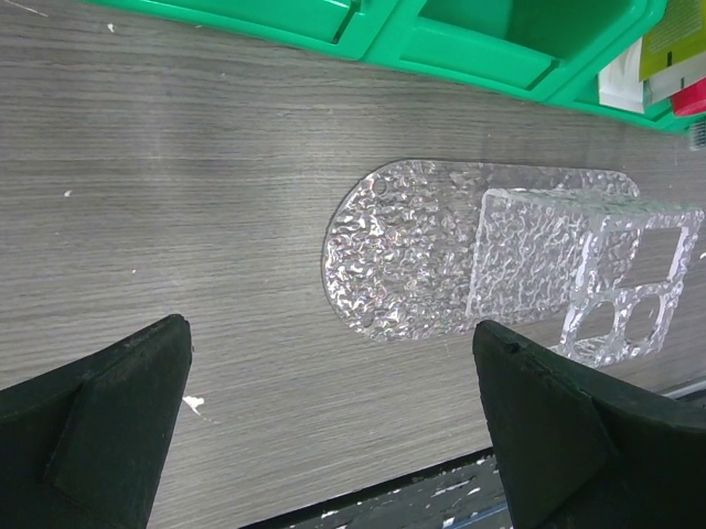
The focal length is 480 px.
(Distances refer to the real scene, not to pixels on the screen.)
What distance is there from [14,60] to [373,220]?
185mm

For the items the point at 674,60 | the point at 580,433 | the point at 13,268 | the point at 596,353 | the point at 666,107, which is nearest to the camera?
the point at 580,433

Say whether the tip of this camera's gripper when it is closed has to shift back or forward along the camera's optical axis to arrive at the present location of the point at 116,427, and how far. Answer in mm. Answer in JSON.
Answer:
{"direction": "back", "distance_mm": 53}

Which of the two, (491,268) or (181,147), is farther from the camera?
(491,268)

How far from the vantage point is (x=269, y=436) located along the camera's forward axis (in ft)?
0.96

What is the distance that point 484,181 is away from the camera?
1.032 feet

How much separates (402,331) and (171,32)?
0.22 meters

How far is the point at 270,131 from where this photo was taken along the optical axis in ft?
0.79

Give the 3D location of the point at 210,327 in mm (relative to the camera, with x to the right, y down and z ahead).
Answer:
(-77, 34, 255)

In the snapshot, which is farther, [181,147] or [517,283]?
[517,283]

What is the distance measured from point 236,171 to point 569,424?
19.5 centimetres

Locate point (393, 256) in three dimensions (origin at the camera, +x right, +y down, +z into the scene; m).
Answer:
(0.025, -0.005, 0.297)

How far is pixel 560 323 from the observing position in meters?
0.40

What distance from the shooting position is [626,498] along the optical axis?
2.79 inches

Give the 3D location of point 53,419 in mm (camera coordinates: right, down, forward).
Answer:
(-49, 25, 75)

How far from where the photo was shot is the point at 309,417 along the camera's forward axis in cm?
30.3

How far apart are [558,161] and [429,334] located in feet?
0.51

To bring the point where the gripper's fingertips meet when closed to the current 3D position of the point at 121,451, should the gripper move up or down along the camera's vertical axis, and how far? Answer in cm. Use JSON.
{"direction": "down", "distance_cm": 2.1}

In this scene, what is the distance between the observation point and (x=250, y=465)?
293 mm

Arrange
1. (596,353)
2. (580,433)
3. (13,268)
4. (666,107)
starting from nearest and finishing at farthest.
(580,433) → (13,268) → (596,353) → (666,107)

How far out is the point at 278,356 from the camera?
280 millimetres

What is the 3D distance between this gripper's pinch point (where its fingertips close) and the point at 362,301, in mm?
148

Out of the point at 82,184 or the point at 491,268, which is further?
the point at 491,268

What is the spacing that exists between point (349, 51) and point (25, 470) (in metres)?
0.20

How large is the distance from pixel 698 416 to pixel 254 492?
282 mm

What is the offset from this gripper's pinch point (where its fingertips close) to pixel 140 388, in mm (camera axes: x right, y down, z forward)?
(-42, 10, -41)

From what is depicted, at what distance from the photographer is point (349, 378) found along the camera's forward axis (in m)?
0.31
